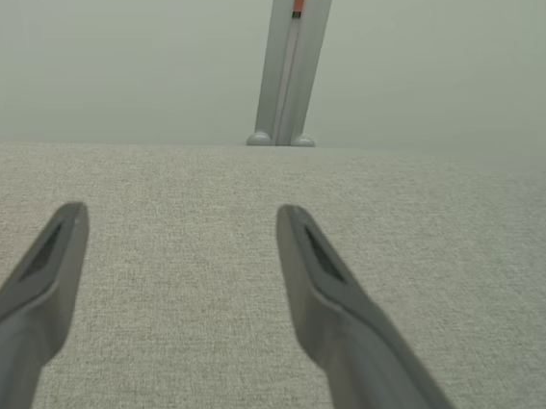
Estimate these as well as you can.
So how far away from us is pixel (x=163, y=9) in this picture in cm? Just the number.
63.7
Please determine how far apart pixel (x=381, y=88) and pixel (x=163, y=9) are. Measure in cm. Just the number.
35.4
In terms of depth, which comes first from the camera: pixel (x=7, y=242) or pixel (x=381, y=88)?
pixel (x=7, y=242)
Pixel (x=491, y=408) — depth in cm? Just the number.
24.1
What's the z-distance of pixel (x=131, y=56) from the camera in cm? Just the number.
66.2
camera to pixel (x=351, y=335) longer than camera to pixel (x=451, y=187)?
No.
